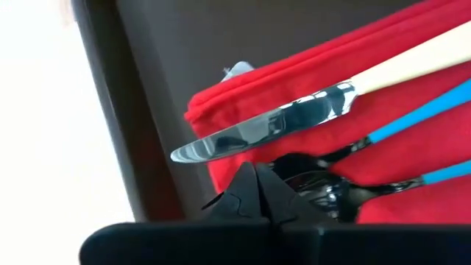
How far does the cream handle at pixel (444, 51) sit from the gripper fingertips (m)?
0.101
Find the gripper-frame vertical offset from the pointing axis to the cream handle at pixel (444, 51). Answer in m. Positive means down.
-0.054
